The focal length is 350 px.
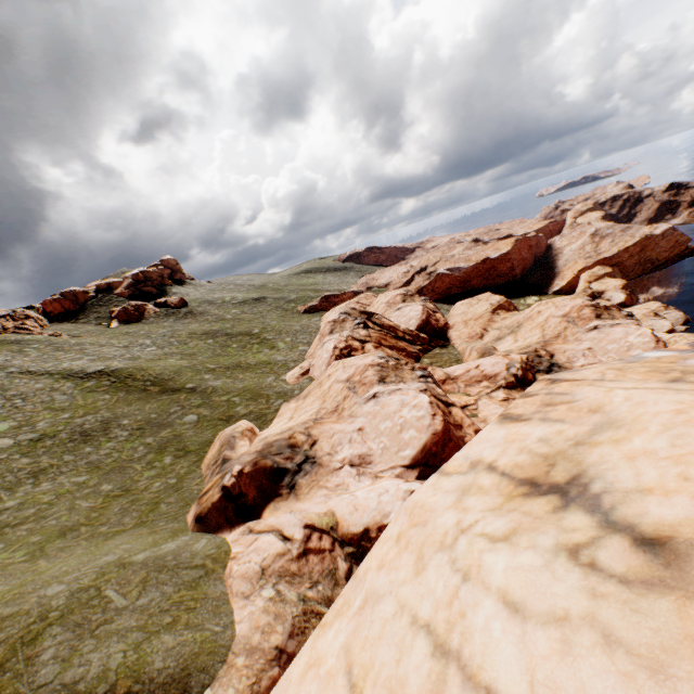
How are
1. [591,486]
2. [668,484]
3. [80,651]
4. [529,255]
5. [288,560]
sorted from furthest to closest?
[529,255], [288,560], [80,651], [591,486], [668,484]

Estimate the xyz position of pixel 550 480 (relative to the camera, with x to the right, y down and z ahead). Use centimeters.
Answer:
(181, 119, 309)

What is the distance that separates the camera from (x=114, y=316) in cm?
6344

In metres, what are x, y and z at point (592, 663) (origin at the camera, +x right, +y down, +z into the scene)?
(1.17, 1.51, 1.66)

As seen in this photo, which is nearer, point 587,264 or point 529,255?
point 587,264

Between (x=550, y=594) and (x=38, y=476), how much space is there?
31953mm

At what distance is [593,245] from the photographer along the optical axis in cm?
7119

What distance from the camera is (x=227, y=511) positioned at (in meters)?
19.2

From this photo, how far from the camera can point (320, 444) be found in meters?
23.8

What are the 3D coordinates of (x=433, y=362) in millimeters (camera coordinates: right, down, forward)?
(10481, 1912, 42188)

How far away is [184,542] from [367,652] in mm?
18448

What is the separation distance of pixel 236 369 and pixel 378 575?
134 feet

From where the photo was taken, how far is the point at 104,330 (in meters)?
57.6

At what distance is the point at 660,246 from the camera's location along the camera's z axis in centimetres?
6147

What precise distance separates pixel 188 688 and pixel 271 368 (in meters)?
33.1

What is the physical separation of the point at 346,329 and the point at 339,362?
10.9 m

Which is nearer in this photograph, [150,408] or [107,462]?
[107,462]

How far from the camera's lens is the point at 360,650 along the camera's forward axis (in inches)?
109

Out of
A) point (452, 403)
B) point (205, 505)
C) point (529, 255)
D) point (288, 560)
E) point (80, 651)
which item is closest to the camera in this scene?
point (80, 651)

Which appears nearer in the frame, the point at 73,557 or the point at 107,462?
the point at 73,557

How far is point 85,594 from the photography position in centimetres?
1320

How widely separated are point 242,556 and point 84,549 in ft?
27.3

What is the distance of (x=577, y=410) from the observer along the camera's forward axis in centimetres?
407
